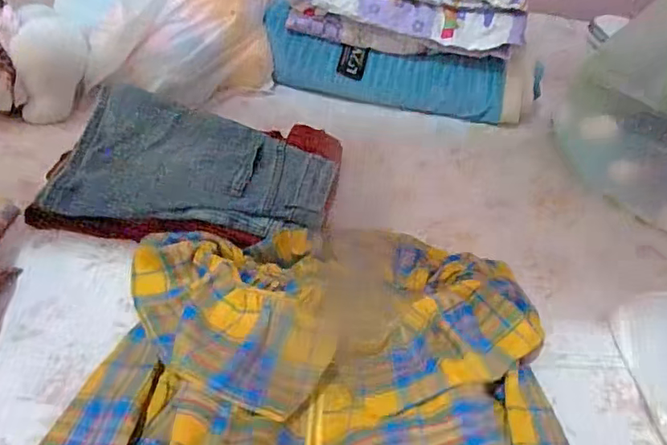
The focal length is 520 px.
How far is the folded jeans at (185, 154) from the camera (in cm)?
70.9
